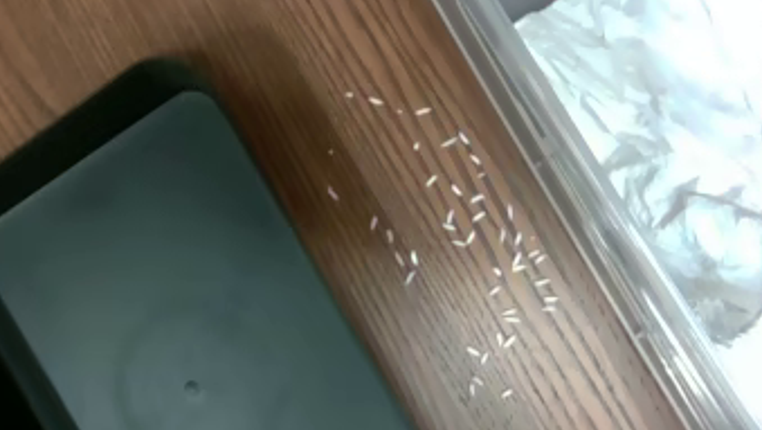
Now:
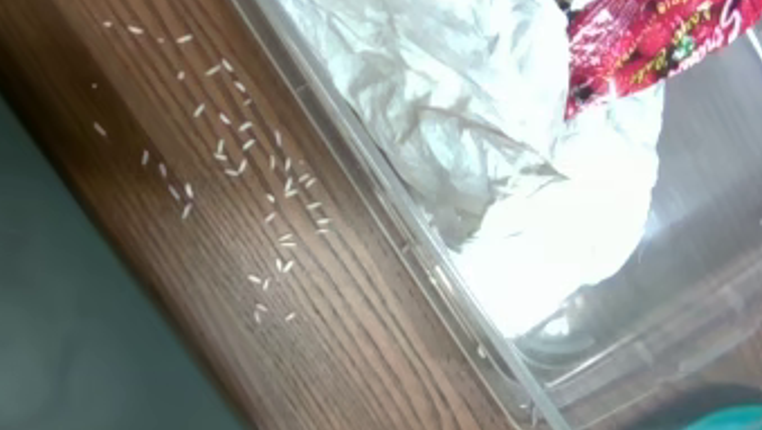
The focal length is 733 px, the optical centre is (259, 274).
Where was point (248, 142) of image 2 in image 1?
[478, 215]
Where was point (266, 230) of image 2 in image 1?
[489, 303]
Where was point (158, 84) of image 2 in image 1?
[393, 153]
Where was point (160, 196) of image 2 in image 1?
[385, 262]
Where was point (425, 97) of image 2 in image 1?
[693, 182]
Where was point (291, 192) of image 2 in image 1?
[519, 267]
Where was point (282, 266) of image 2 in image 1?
[502, 341]
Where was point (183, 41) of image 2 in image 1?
[421, 113]
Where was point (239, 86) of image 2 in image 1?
[474, 159]
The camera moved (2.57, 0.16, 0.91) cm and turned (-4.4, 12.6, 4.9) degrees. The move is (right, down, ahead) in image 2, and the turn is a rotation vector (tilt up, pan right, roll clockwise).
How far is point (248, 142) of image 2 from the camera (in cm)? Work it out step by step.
Same point in image 1: (478, 215)
Lens distortion: small
Without the rotation = (478, 215) rotated by (4.4, -12.6, -4.9) degrees = (304, 150)
Parallax in x = 304 - 248 = 56 px
Pixels from centre = 304 - 259 = 45 px
Depth = (focal length · move right - pixels from centre · move ahead) / parallax = (733 · 2.57 - 45 · 0.91) / 56 = (1883.81 - 40.95) / 56 = 1842.86 / 56 = 32.9 cm
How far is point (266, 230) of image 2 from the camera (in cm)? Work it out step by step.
Same point in image 1: (489, 303)
Lens distortion: small
Without the rotation = (489, 303) rotated by (4.4, -12.6, -4.9) degrees = (320, 234)
Parallax in x = 320 - 266 = 54 px
Pixels from centre = 320 - 259 = 61 px
Depth = (focal length · move right - pixels from centre · move ahead) / parallax = (733 · 2.57 - 61 · 0.91) / 54 = (1883.81 - 55.51) / 54 = 1828.3 / 54 = 33.9 cm
